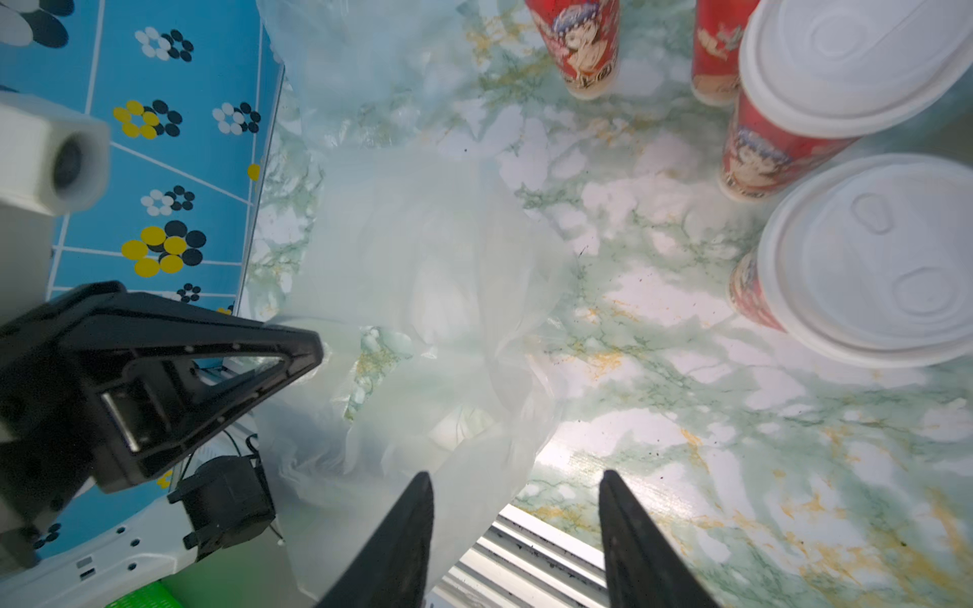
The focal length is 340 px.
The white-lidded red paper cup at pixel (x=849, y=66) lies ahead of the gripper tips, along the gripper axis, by 12.0cm.
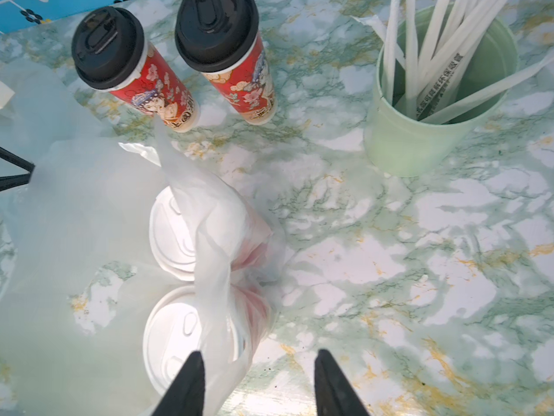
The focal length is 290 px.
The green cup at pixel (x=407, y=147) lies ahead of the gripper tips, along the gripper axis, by 21.5cm.
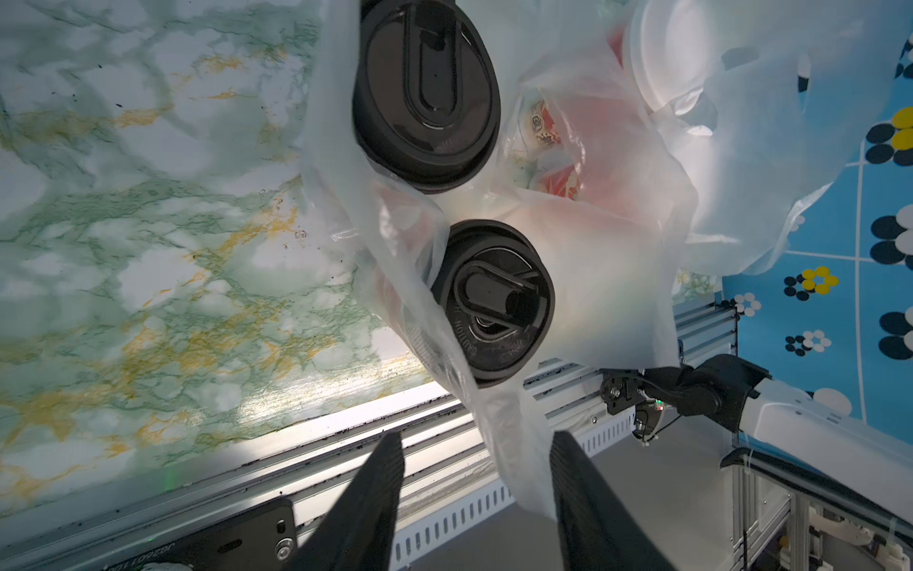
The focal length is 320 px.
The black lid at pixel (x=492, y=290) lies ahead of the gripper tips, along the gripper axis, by 8.6cm.
